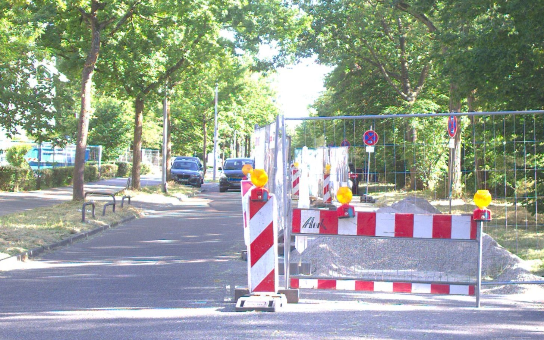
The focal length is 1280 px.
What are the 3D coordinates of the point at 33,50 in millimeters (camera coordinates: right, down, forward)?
(-7678, -3818, 41109)

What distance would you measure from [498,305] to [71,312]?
181 inches

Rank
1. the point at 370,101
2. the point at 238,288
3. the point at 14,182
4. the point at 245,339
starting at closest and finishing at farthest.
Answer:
the point at 245,339 → the point at 238,288 → the point at 14,182 → the point at 370,101

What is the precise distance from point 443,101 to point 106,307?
37.9 meters

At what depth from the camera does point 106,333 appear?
11614 mm

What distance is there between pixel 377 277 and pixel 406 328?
5.06m

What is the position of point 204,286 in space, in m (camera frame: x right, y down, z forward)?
(-0.84, 1.43, 15.76)

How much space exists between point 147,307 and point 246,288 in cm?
213

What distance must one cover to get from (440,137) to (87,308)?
39646 millimetres

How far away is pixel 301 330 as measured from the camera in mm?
11614

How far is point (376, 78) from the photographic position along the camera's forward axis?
6448 cm

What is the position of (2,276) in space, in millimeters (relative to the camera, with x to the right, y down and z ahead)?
(-3750, 1462, 17739)

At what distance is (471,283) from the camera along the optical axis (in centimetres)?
1644

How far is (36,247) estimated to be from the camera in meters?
21.2

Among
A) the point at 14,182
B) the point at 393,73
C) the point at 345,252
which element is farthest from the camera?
the point at 393,73

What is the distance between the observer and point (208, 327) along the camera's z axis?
11.9 m

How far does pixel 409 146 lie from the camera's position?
6075 centimetres

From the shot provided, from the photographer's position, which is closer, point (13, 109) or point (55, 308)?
point (55, 308)

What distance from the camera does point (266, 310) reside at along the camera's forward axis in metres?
12.9

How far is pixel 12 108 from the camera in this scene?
53046 mm

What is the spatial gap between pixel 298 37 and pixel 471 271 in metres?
30.7

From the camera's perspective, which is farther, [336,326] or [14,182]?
[14,182]

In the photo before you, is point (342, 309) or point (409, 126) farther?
point (409, 126)
